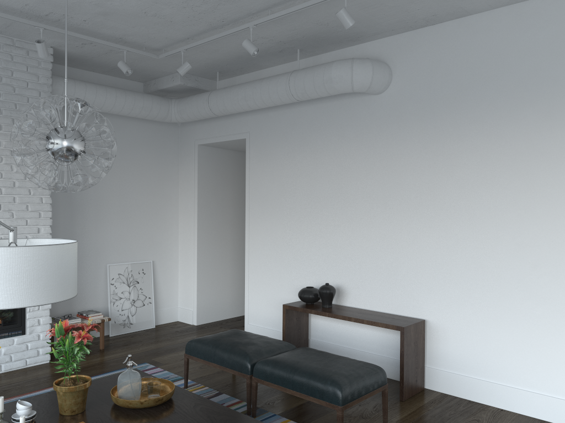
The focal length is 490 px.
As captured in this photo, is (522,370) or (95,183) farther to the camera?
(522,370)

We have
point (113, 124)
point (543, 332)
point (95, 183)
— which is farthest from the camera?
point (113, 124)

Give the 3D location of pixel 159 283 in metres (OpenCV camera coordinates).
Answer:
(-1.66, 0.98, 6.63)

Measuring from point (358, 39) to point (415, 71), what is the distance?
676mm

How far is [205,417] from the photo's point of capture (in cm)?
278

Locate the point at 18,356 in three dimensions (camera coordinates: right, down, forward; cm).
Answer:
(-257, 141, 476)

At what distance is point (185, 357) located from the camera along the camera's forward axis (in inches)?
168

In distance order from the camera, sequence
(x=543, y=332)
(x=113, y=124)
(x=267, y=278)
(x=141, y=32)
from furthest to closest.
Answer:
(x=113, y=124), (x=267, y=278), (x=141, y=32), (x=543, y=332)

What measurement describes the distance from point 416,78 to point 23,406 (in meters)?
3.89

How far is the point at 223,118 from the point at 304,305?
2698 mm

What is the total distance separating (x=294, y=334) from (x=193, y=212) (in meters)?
2.42

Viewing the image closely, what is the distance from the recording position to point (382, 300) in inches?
183

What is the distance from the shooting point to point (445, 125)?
167 inches

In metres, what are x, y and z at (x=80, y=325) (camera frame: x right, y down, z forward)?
(-1.17, 0.66, 2.84)

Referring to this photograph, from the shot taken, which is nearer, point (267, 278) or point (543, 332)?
point (543, 332)

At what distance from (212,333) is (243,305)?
1108mm

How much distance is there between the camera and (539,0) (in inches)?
147

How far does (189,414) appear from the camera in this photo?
9.23 ft

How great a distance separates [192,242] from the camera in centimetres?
665

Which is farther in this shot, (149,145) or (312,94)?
(149,145)

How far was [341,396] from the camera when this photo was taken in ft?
10.4

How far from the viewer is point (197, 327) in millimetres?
6466

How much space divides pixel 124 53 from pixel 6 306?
3798 millimetres
